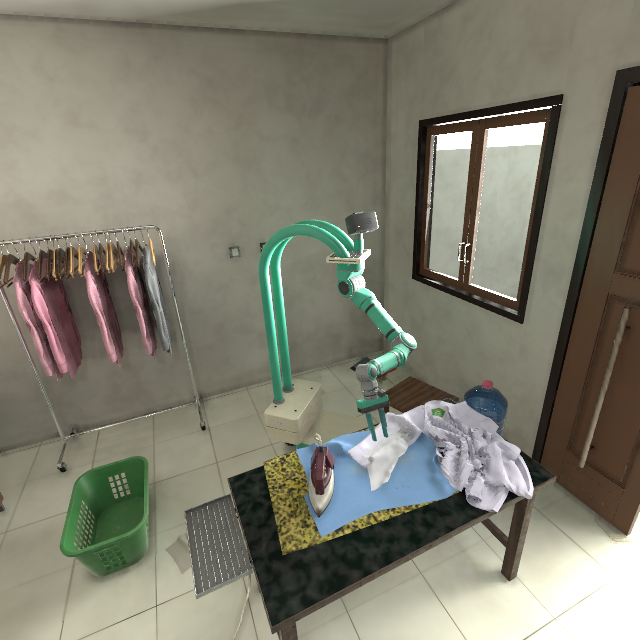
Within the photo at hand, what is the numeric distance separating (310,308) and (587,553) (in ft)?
8.06

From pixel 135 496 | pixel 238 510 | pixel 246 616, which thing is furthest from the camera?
pixel 135 496

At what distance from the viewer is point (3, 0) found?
6.136 feet

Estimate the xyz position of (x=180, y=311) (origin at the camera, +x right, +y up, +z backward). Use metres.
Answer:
(-1.106, 0.067, -2.949)

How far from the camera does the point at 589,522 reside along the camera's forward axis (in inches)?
79.07

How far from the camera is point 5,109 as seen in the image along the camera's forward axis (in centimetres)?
215.5

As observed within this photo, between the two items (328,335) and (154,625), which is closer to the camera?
(154,625)

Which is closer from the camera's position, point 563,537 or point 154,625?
point 154,625

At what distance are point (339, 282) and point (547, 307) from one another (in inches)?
46.23

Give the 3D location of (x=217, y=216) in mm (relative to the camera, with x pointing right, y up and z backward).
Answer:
(-775, 783, -2813)

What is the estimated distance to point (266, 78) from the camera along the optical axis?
2.62m

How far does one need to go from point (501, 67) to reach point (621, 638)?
108.37 inches

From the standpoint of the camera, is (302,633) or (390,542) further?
(302,633)

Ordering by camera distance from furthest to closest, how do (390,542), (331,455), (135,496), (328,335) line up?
(328,335)
(135,496)
(331,455)
(390,542)

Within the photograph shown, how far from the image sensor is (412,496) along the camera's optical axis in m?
1.44

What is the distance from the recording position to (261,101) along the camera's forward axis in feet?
8.74

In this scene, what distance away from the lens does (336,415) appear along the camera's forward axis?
8.589 ft

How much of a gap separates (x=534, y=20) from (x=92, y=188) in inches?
106.06

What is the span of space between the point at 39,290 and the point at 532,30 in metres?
2.97

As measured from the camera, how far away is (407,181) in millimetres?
2983

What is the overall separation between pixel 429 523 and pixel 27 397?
2.90 m

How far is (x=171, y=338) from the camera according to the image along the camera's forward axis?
9.348 ft

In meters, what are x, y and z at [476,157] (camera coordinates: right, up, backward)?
(0.988, 1.026, -2.347)
